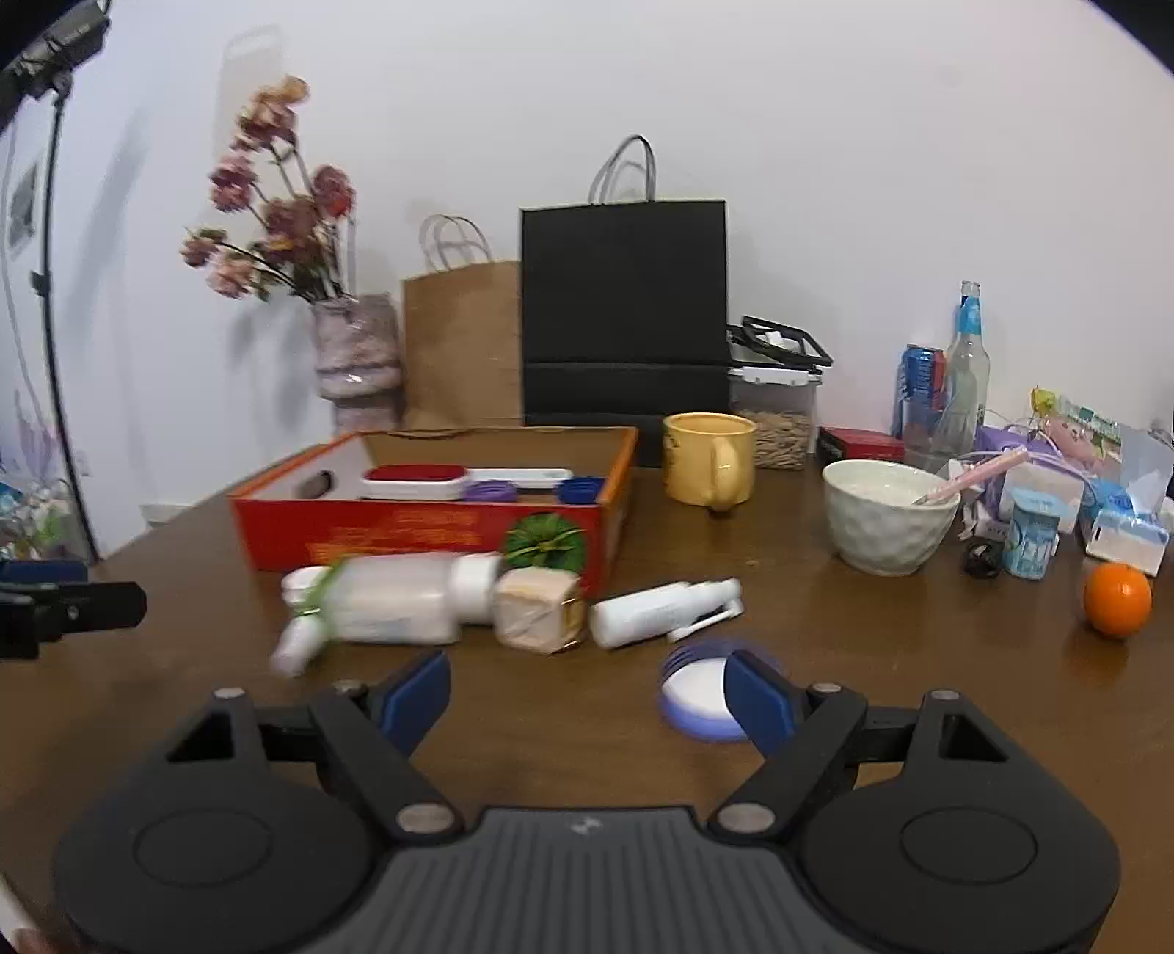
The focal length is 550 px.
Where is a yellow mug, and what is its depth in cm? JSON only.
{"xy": [706, 448], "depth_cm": 50.3}
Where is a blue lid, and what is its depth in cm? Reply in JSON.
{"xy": [1033, 501], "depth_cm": 35.3}
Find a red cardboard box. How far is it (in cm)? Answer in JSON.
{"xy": [287, 531], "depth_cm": 39.8}
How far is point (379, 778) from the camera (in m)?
0.063
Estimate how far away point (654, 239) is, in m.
0.556
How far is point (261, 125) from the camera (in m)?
0.396
